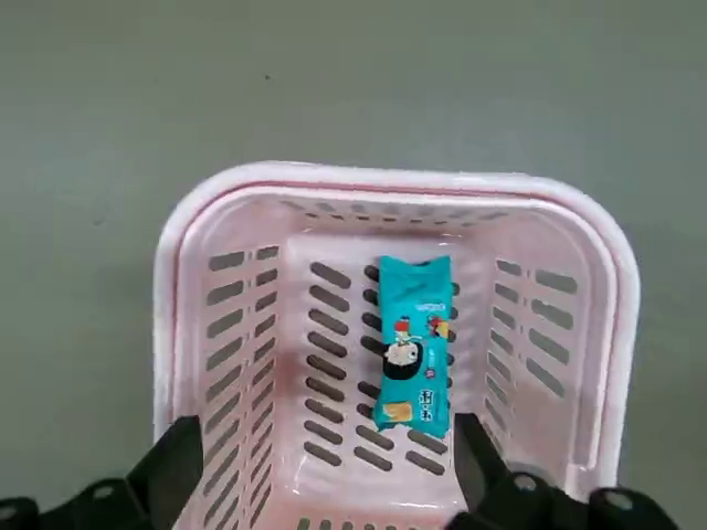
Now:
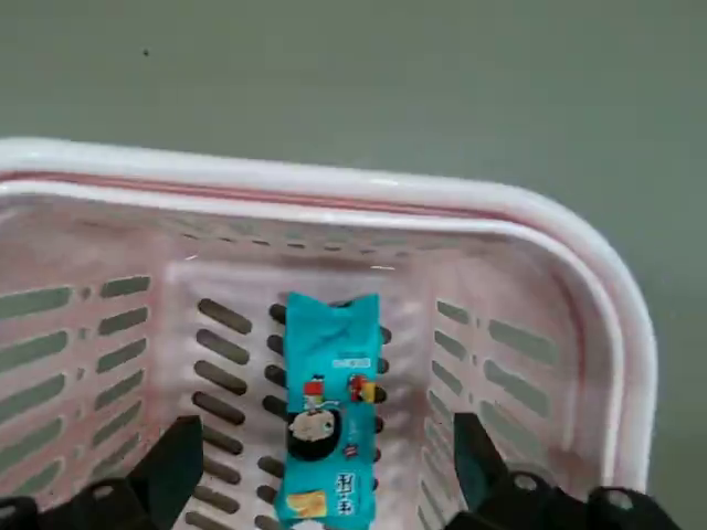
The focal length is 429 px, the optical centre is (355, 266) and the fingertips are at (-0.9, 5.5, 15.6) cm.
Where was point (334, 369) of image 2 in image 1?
[417, 312]
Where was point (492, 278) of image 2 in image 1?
[535, 239]
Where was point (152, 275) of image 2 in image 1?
[280, 245]
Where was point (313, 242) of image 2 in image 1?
[403, 216]
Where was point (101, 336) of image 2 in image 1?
[256, 286]
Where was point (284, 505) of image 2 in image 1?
[381, 411]
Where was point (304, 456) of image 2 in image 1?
[395, 376]
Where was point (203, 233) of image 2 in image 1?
[323, 213]
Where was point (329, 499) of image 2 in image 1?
[414, 408]
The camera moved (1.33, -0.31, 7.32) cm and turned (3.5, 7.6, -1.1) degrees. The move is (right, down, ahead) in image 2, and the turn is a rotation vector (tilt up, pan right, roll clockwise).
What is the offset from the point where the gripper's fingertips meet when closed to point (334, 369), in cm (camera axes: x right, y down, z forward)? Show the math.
Match in image 1: (417, 312)
Lens distortion: small
With the camera's turn undone = (417, 312) rotated by (-3.5, -7.6, 1.1) degrees = (359, 339)
Parallax in y = 339 - 369 = -30 px
Pixels from centre = 339 - 266 = 73 px
Depth = (focal length * move down - pixels from centre * move ahead) / parallax = (429 * (-0.31) - 73 * 7.32) / (-30) = (-132.99 - 534.36) / (-30) = -667.35 / (-30) = 22.2 cm
Right of the camera = (x - centre x) * depth / focal length = (334 - 355) * 22.2 / 429 = -1.1 cm
Down from the camera = (y - centre y) * depth / focal length = (369 - 266) * 22.2 / 429 = 5.3 cm
From the fingertips = (right, down, depth) - fingertips = (-1.1, 5.3, 22.2) - (-0.9, 5.5, 15.6) = (-0.2, -0.2, 6.6) cm
Is that point where the fingertips would close? no
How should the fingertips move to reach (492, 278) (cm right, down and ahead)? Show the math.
Match in image 1: (535, 239)
Lens distortion: small, but there's too little parallax to triangulate reliably
Depth ~ 15.6 cm
Right of the camera = (x - centre x) * depth / focal length = (492 - 355) * 15.6 / 429 = 5.0 cm
Down from the camera = (y - centre y) * depth / focal length = (278 - 266) * 15.6 / 429 = 0.4 cm
From the fingertips = (right, down, depth) - fingertips = (5.0, 0.4, 15.6) - (-0.9, 5.5, 15.6) = (5.9, -5.1, 0.0) cm
Is that point where the fingertips would close? no
